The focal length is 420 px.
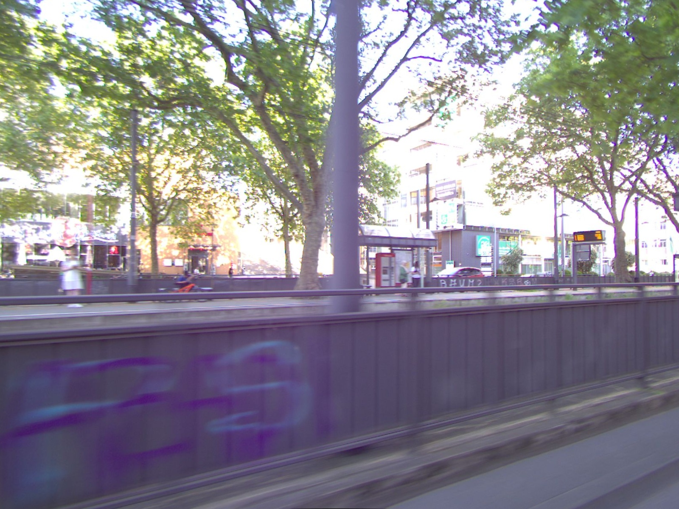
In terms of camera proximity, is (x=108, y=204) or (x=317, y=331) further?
(x=108, y=204)

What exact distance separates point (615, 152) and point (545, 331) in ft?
18.9

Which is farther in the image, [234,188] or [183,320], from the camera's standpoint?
[234,188]

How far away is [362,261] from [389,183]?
1299 inches

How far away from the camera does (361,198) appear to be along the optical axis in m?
2.57

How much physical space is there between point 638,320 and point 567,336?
1.23m

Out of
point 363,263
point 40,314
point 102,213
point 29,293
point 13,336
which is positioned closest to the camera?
point 363,263

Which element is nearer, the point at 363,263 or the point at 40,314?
the point at 363,263

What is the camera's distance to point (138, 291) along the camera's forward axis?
15.1 m

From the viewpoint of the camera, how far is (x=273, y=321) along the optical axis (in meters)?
11.4

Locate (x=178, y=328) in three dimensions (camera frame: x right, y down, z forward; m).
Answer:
(-3.78, 1.67, 9.82)

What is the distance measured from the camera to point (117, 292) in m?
14.7

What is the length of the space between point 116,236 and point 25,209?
21200 mm

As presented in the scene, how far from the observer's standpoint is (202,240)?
5271 centimetres

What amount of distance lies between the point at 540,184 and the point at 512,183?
1.94 m

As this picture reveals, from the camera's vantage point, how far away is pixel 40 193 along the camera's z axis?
100 feet

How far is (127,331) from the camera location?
952cm

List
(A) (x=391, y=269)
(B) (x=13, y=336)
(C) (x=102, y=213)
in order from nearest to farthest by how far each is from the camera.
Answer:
(B) (x=13, y=336), (A) (x=391, y=269), (C) (x=102, y=213)

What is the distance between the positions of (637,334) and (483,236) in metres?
54.5

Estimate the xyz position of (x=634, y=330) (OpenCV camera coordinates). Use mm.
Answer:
(2831, 700, 4003)

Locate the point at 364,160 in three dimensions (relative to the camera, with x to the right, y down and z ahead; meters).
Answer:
(0.16, -0.55, 2.54)

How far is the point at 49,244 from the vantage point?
49752 mm

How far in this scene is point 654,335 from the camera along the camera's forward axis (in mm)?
4265
